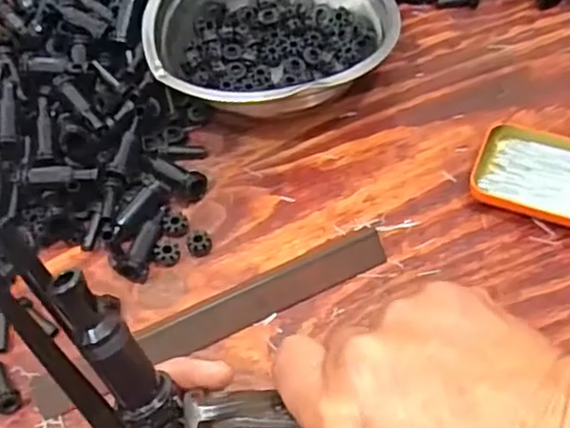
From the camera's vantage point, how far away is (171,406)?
248 millimetres

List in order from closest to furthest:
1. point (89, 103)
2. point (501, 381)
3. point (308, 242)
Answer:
point (501, 381) → point (308, 242) → point (89, 103)

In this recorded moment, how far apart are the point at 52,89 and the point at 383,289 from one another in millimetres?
331

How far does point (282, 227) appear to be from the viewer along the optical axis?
52.5 cm

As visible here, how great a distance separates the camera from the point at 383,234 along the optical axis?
0.518 metres

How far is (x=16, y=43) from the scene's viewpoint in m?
0.643

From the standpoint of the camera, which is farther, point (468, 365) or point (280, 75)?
point (280, 75)

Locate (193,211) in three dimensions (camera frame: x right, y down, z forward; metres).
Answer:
(-0.073, -0.002, 0.539)

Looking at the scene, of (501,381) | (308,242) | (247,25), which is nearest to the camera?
(501,381)

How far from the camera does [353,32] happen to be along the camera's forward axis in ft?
2.053

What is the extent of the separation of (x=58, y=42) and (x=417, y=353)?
20.29 inches

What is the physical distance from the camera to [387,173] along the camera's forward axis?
1.814 feet

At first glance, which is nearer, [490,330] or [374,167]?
[490,330]

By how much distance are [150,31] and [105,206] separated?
0.492 ft

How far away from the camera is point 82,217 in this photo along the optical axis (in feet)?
1.773

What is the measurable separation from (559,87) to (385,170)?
177 millimetres

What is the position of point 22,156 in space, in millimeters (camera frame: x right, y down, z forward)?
(-215, -47, 553)

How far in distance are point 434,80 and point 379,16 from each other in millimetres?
75

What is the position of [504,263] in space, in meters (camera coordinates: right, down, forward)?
(0.161, 0.036, 0.491)

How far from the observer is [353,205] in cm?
53.5

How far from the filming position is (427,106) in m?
0.594

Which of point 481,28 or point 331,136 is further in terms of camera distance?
point 481,28

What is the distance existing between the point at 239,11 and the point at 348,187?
209mm
